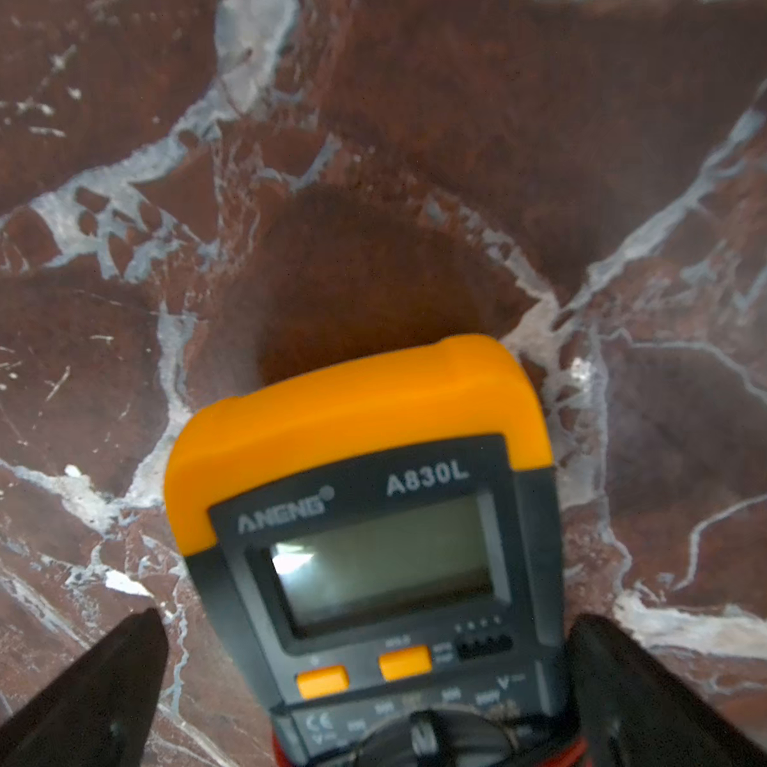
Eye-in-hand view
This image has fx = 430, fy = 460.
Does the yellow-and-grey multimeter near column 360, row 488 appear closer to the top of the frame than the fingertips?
Yes.
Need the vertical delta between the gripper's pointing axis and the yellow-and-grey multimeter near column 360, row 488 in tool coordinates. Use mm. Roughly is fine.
Shift 40 millimeters up to line up.
